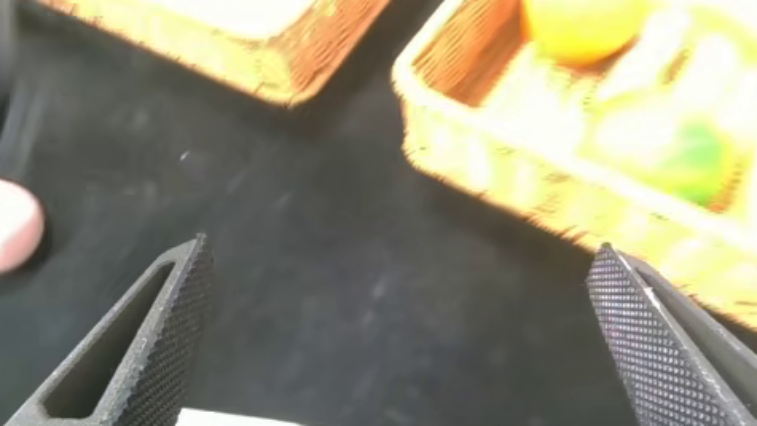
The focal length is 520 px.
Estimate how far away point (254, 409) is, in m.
0.302
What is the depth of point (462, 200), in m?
0.333
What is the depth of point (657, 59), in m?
0.314
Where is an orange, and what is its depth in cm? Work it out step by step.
Pixel: (580, 23)
Endpoints: (525, 27), (641, 27)
Size in pixels = 641 - 525 = 116 px
True size ~ 6.8 cm
Depth = focal length * true size / size in pixels = 520 * 6.8 / 116 = 30.5 cm
